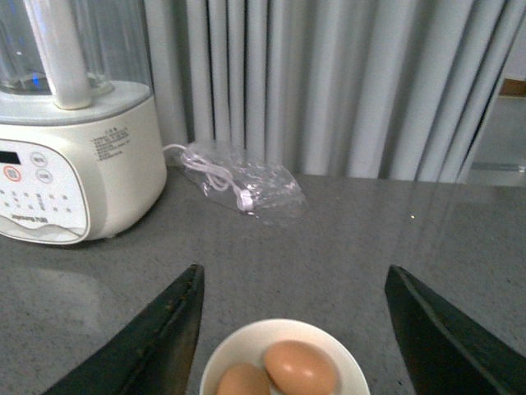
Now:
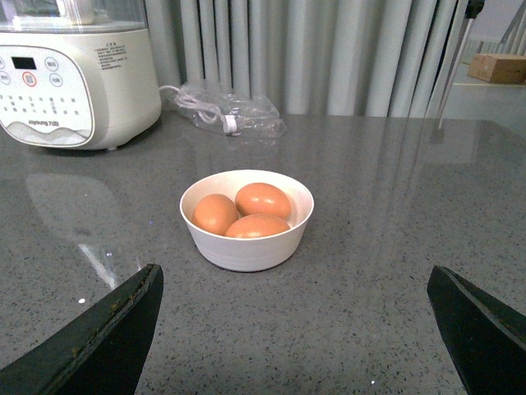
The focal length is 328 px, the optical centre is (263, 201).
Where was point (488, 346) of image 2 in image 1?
on the gripper
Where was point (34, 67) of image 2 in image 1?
[18, 162]
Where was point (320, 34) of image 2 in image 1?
[345, 92]
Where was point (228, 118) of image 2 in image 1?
[243, 195]
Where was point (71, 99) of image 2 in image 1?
[62, 196]
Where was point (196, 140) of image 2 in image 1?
[206, 220]
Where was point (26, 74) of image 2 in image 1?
[8, 168]
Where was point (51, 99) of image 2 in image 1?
[38, 195]
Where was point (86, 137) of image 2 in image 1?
[80, 235]
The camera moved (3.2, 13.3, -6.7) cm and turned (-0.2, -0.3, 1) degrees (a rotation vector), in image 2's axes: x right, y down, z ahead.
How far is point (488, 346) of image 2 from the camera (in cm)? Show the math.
Match in image 1: it moves with the camera, so can't triangulate
Depth ≈ 7.7 cm
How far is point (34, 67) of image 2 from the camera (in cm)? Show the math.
Match in image 1: (18, 162)
Lens distortion: small
With the camera's turn undone = (18, 162) rotated by (0.2, 0.3, -1) degrees = (20, 165)
Parallax in y = 165 - 67 = 98 px
Pixels from centre = 165 - 201 = -36 px
Depth = (focal length · move down - pixels from centre · move ahead) / parallax = (328 · 13.3 - (-36) · (-6.7)) / 98 = (4362.4 - 241.2) / 98 = 4121.2 / 98 = 42.1 cm
